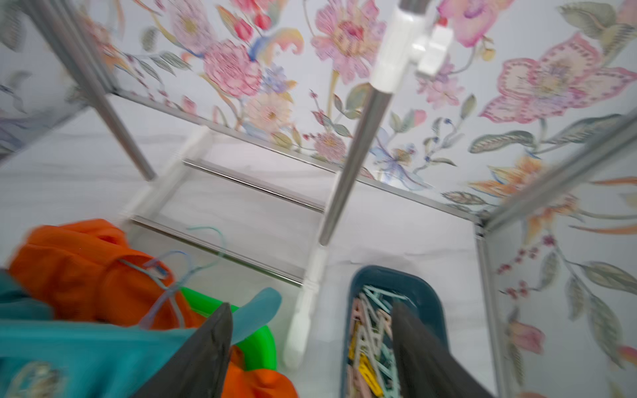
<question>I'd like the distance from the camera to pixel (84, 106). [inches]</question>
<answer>~27.2 in</answer>
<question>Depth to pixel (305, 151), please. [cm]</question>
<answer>~65.9 cm</answer>
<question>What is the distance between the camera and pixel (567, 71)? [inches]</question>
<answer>~14.0 in</answer>
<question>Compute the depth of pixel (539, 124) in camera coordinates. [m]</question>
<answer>~0.421 m</answer>
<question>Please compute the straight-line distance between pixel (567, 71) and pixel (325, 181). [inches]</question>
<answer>~18.5 in</answer>
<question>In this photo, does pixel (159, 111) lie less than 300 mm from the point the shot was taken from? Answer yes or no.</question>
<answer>No</answer>
